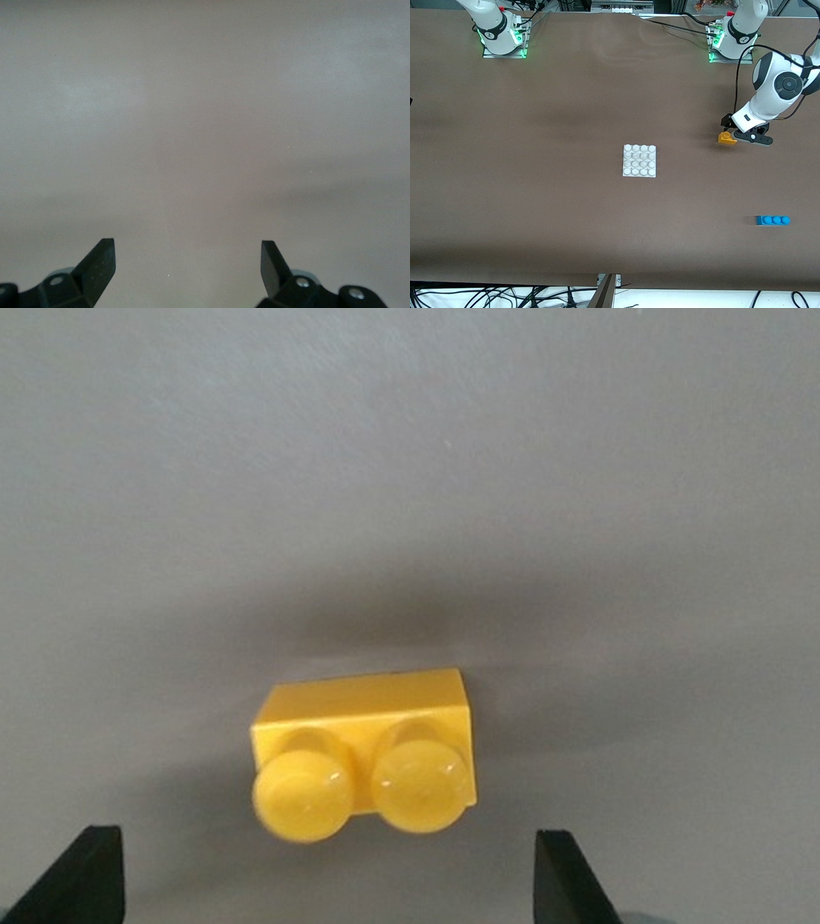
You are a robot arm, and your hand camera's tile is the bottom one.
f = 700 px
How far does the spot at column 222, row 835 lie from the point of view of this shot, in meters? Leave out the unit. 0.241
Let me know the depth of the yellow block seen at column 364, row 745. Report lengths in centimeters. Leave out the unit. 19.7
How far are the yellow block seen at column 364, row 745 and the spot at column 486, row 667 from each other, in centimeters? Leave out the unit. 5.4
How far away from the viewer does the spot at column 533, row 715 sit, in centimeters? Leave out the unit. 23.6
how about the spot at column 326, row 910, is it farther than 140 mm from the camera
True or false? True
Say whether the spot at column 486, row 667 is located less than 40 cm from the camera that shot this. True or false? True
